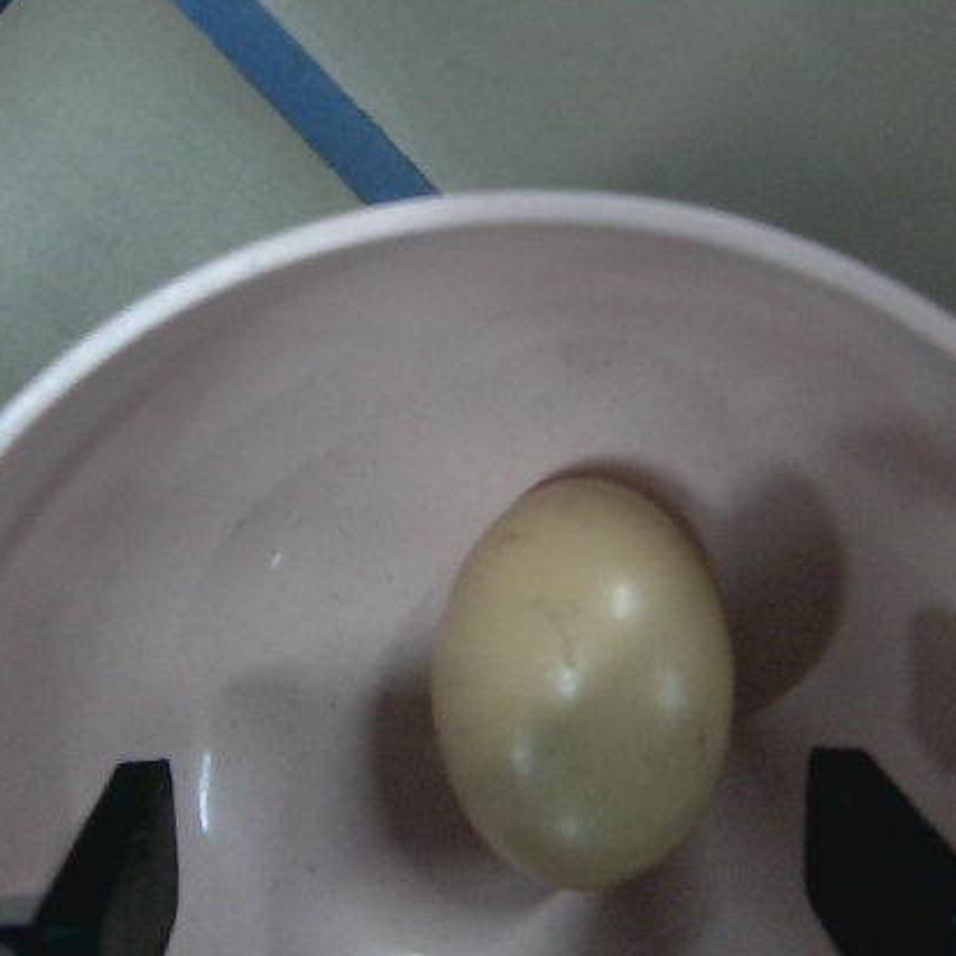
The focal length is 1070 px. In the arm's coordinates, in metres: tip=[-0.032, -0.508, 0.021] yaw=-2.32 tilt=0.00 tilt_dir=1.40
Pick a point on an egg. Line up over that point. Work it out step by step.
Egg: pixel (581, 683)
Where the gripper would land: (483, 788)
Error right in the picture ~ 0.011 m
Error up in the picture ~ 0.023 m
Picture right, in the arm's axes = (cos(yaw), sin(yaw)) = (cos(-2.32), sin(-2.32)) = (-0.681, -0.732)
Picture up, in the arm's axes = (-sin(yaw), cos(yaw)) = (0.732, -0.681)
Move = error right * picture right + error up * picture up = 0.011 * (-0.681, -0.732) + 0.023 * (0.732, -0.681) = (0.009, -0.024) m
Goal = tip + move = (-0.032, -0.508) + (0.009, -0.024) = (-0.023, -0.532) m
Distance to move = sqrt(0.009**2 + (-0.024)**2) = 0.026 m
Lined up already (within 0.02 m)? 0.026 >= 0.02, so no
